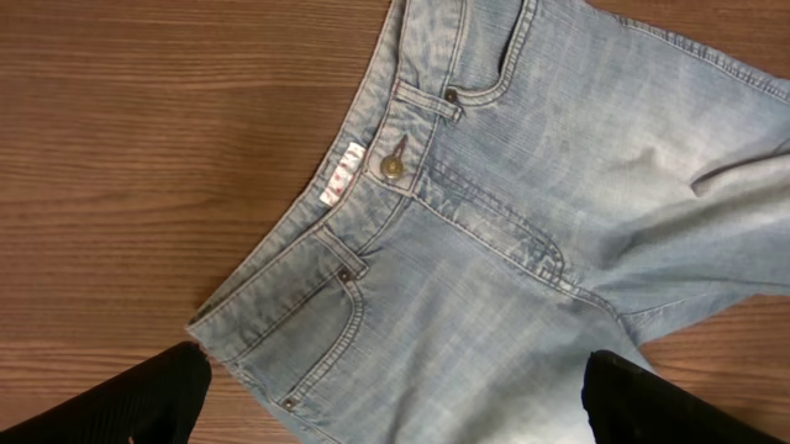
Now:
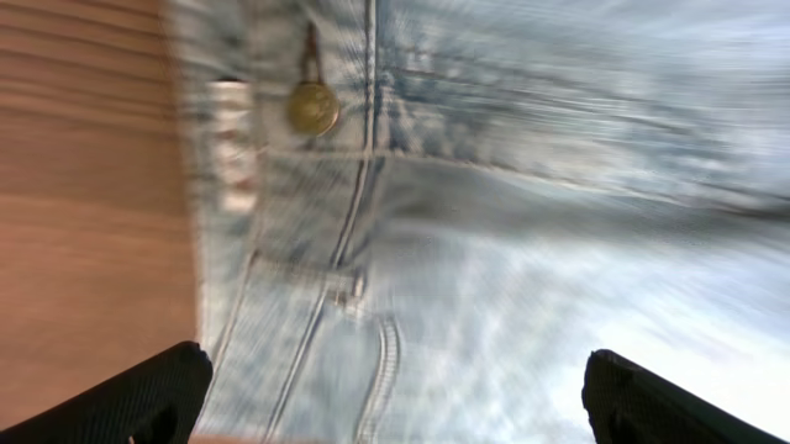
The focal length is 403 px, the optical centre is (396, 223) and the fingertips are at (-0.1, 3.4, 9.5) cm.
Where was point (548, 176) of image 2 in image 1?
[479, 238]
